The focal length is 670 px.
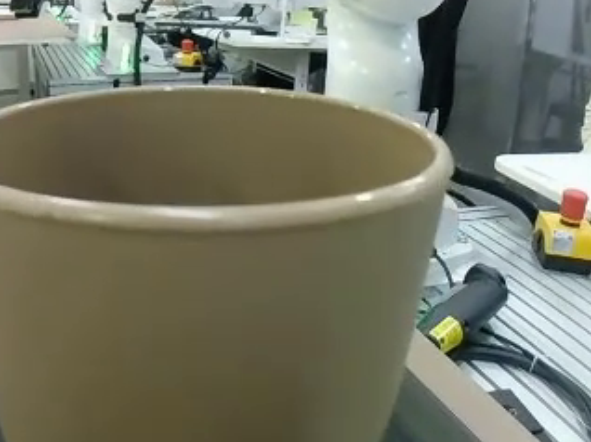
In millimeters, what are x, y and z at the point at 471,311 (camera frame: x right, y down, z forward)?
(178, 88, 659)

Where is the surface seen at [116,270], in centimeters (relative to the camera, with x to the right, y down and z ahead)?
(-1.9, 0.5, 6.8)

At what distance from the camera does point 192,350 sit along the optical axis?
73 mm

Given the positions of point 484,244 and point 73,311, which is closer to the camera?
point 73,311

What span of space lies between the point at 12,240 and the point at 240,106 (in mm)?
68

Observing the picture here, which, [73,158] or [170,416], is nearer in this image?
[170,416]

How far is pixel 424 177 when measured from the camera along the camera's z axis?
0.083m

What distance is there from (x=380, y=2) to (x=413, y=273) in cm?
62.1

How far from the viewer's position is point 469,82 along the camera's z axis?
3.742 m

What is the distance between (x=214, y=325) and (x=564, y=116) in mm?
3404

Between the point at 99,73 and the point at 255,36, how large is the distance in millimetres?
591

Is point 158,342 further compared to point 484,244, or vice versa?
point 484,244

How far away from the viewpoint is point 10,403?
8.5 cm

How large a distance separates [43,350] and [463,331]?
1.966ft

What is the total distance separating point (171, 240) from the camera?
0.220ft

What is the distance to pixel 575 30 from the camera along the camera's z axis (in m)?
2.979

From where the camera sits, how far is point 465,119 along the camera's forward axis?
3816 mm

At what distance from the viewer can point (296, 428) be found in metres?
0.083

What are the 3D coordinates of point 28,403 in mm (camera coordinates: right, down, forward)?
(-35, 24, 81)

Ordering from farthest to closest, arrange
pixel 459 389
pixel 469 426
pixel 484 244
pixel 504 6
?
pixel 504 6, pixel 484 244, pixel 459 389, pixel 469 426

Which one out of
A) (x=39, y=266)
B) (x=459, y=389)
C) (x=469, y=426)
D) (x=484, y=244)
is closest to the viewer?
(x=39, y=266)

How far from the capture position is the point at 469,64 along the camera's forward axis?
3706 mm
